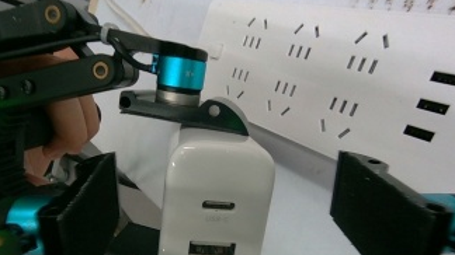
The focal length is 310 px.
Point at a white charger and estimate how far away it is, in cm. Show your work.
Position in the image: (219, 181)
Opposite edges: (163, 212), (264, 228)
Size in pixels = √((264 - 163)² + (228 - 212)²) = 102 px
Actual size ≈ 2.3 cm
Depth = focal length × actual size / size in pixels = 310 × 2.3 / 102 = 7.0 cm
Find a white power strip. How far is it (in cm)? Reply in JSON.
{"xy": [364, 81], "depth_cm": 17.1}
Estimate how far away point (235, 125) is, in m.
0.072
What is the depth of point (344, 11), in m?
0.181
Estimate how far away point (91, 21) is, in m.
0.085
